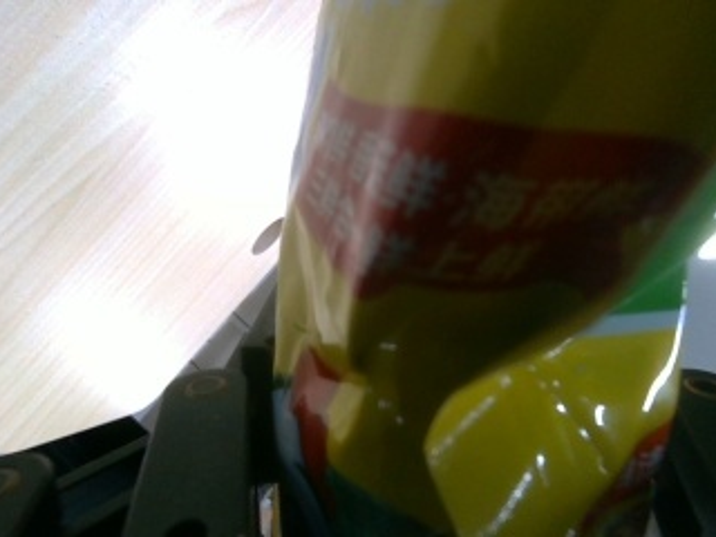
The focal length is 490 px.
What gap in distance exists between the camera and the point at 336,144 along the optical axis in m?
0.059

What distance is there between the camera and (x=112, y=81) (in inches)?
8.57

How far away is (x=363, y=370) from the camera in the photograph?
0.196 ft

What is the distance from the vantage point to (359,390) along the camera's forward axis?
61 millimetres

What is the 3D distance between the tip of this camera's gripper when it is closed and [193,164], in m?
0.251

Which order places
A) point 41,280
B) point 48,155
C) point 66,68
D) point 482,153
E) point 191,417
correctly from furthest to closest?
point 41,280 > point 48,155 > point 66,68 > point 191,417 > point 482,153

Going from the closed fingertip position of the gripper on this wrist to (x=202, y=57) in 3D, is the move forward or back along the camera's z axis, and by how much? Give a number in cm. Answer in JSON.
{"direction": "forward", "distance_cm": 13.8}

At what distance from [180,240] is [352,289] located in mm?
357

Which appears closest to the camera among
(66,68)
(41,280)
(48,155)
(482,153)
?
(482,153)

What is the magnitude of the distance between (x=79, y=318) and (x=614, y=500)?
0.376 metres

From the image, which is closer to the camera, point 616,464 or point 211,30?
point 616,464

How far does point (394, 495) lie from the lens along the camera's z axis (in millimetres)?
61

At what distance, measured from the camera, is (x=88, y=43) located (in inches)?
7.63

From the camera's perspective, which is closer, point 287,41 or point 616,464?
point 616,464

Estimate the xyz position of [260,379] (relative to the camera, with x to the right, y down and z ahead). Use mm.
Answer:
(-16, 18, 82)

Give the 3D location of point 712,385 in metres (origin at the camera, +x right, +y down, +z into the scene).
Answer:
(0.055, 0.018, 0.072)

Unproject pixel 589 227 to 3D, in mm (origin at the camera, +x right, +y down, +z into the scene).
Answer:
(25, -4, 51)

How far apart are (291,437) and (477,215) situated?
0.136ft

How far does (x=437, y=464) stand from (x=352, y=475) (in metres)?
0.011

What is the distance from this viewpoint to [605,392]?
0.196 ft

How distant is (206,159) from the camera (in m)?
0.329

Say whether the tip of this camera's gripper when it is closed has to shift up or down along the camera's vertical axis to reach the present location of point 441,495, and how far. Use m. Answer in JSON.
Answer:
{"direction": "down", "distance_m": 0.022}

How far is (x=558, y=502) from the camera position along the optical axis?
0.195 feet

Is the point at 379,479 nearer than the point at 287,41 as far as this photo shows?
Yes

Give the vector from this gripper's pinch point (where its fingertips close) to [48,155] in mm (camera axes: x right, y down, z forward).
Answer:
(-152, -57, 110)

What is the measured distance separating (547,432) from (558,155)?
0.034m
